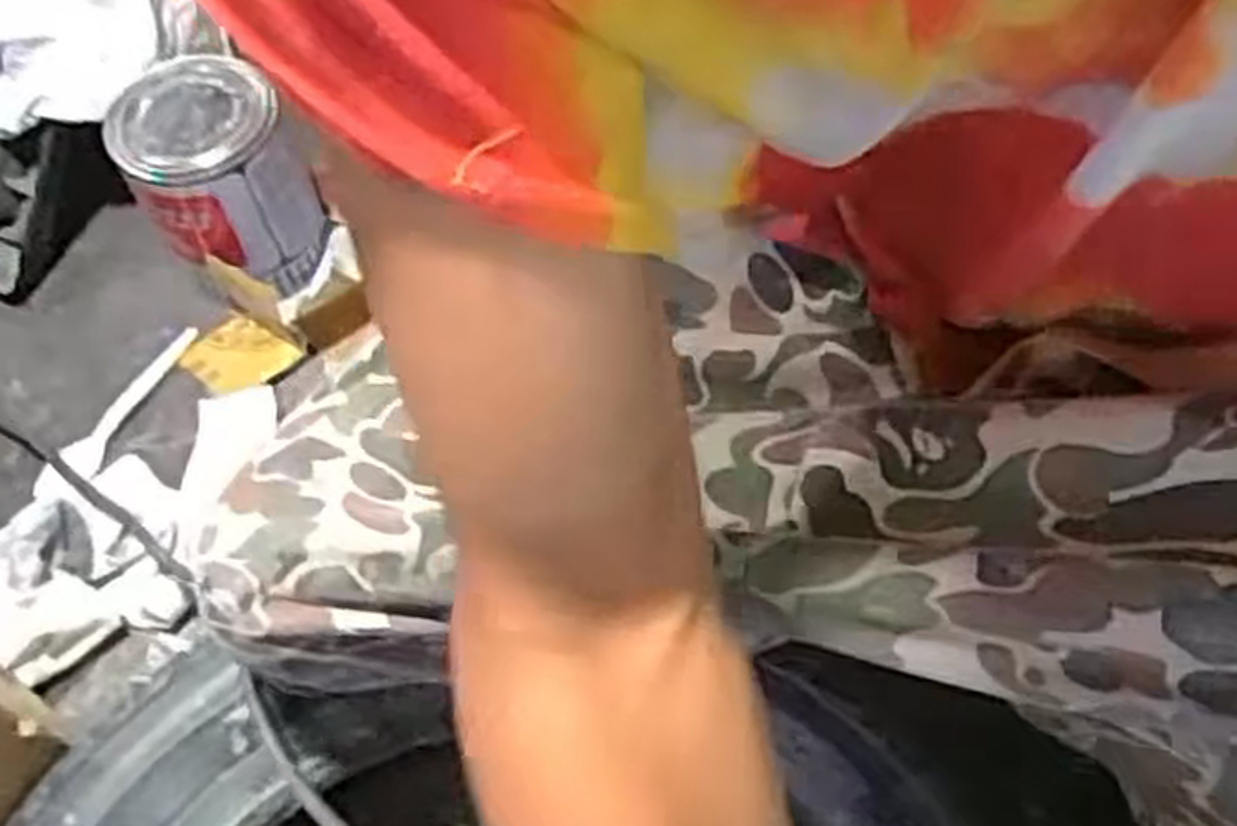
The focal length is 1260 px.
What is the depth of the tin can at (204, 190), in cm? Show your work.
Edge pixels: (155, 66), (304, 289)
Real span ≈ 17.9 cm
Span in the image = √((304 − 155)² + (289 − 66)²) = 268 px
Distance = focal length × real span ÷ span in the image = 1260 × 17.9 ÷ 268 = 84.2 cm
